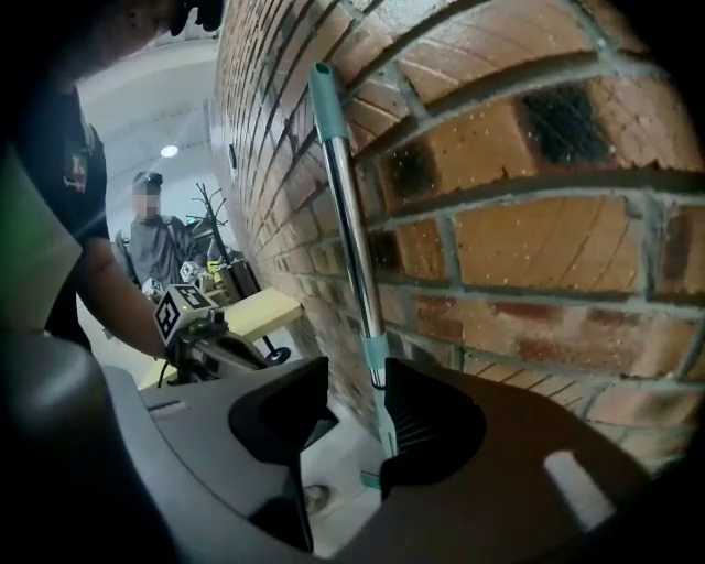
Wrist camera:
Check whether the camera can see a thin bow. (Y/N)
N
